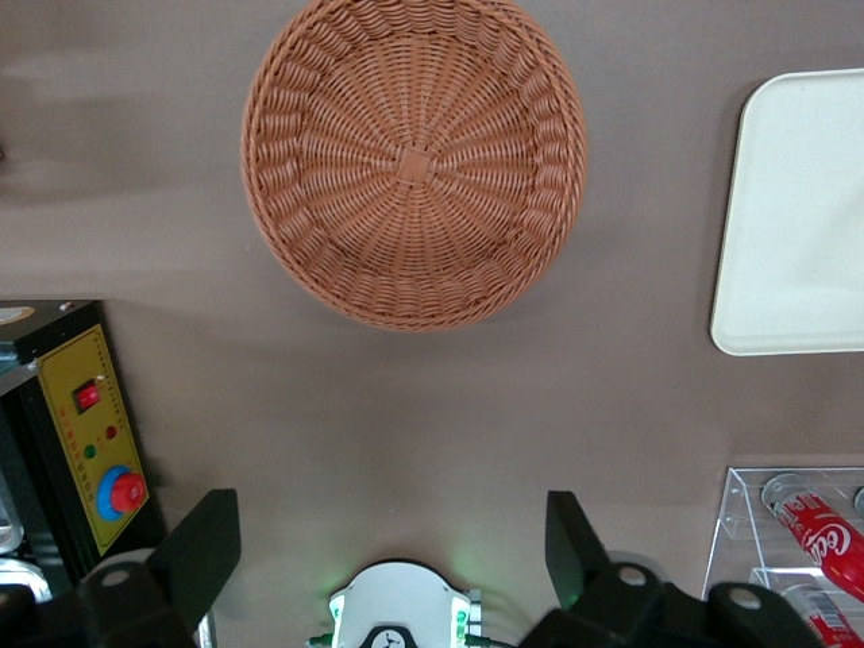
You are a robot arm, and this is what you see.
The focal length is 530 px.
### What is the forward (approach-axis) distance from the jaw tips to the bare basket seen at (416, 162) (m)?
0.346

